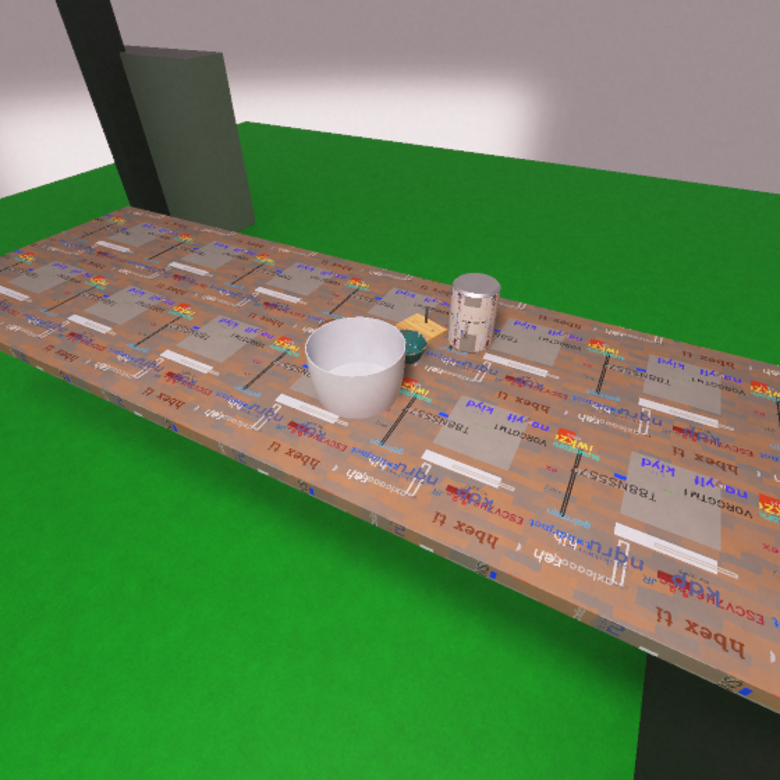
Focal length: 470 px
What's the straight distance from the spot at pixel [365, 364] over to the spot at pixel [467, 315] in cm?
17.6 cm.
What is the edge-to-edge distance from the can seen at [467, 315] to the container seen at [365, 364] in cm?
11.4 cm.
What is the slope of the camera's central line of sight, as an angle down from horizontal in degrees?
42 degrees.
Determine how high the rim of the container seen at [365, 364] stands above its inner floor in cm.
7.9 cm.
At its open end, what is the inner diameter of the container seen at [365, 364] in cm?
13.6 cm.
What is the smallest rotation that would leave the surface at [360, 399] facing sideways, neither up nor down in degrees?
5 degrees.
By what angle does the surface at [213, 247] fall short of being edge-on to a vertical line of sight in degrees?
90 degrees.
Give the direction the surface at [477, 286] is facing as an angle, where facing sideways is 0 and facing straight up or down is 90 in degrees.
90 degrees.
